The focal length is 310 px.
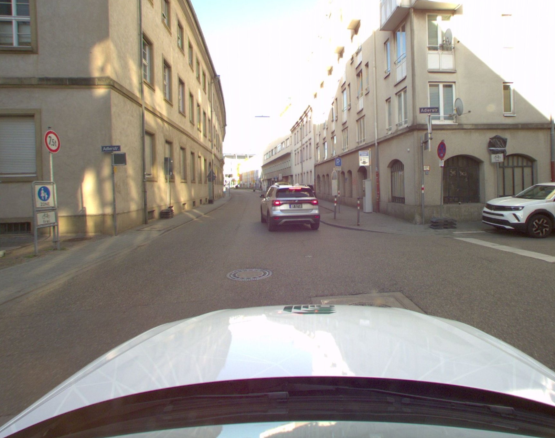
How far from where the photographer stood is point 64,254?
8.43m

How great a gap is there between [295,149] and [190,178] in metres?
25.7

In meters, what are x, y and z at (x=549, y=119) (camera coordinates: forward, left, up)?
(10.94, -10.56, 3.79)

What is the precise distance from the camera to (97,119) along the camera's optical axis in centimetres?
1085

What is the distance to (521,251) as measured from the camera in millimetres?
6288

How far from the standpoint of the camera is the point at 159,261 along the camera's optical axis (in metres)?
6.90

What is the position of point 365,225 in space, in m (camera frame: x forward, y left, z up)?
(10.80, -3.12, -0.22)

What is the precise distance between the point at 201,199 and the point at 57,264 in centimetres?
1961

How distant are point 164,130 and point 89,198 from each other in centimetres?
659

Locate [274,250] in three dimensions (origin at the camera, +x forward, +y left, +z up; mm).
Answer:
(7308, 22, -680)

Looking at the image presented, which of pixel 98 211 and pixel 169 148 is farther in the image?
pixel 169 148

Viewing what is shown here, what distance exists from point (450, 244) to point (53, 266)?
8799 mm

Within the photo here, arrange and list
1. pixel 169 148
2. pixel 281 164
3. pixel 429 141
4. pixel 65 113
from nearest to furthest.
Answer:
pixel 429 141 → pixel 65 113 → pixel 169 148 → pixel 281 164

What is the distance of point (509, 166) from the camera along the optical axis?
37.4 feet

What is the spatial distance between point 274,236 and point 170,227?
520cm

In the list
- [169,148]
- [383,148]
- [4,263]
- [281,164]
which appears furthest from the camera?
[281,164]

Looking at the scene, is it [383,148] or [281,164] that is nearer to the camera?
[383,148]

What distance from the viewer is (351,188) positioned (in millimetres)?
20600

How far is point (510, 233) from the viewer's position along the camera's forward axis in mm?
8930

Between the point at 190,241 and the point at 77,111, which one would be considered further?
the point at 77,111

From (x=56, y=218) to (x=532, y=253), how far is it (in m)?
11.2

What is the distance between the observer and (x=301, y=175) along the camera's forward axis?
4186cm

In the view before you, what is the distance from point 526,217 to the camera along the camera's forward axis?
8210 millimetres
